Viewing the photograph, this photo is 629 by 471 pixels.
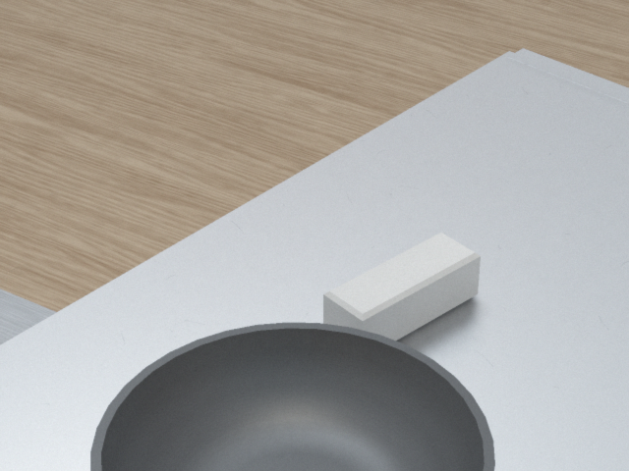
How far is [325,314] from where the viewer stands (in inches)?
18.72

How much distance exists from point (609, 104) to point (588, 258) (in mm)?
114

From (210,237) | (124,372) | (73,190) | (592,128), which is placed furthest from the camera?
(73,190)

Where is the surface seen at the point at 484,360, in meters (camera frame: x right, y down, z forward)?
(0.055, 0.041, 0.471)

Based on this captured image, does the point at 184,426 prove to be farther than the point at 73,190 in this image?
No

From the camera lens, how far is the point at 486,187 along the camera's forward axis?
0.56m

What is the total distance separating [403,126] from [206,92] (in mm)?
2274

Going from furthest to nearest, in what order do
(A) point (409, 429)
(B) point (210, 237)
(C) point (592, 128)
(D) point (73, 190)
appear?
(D) point (73, 190), (C) point (592, 128), (B) point (210, 237), (A) point (409, 429)

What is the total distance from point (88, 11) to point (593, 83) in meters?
2.63

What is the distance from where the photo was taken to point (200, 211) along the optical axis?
8.196 feet

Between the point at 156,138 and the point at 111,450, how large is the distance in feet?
7.61

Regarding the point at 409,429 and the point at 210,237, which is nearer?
the point at 409,429

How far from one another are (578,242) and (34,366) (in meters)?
0.20

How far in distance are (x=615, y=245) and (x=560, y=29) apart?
2608mm

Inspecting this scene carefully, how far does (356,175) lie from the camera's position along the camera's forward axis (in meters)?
0.56

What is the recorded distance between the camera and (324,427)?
1.435 feet

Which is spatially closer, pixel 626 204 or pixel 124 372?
pixel 124 372

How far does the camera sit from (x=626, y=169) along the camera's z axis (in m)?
0.57

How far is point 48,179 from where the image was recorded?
258.6cm

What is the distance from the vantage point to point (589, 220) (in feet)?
1.77

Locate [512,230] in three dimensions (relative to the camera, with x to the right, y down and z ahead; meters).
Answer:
(0.073, -0.002, 0.533)

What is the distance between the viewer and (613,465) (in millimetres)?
431

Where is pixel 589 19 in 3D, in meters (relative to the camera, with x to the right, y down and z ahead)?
(0.587, -0.463, 3.105)
